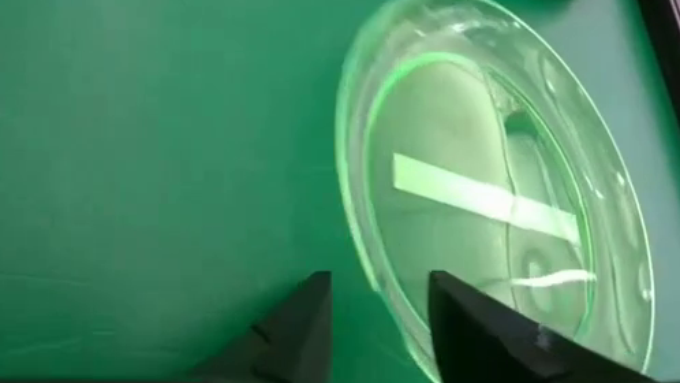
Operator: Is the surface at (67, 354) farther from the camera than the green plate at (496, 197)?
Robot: No.
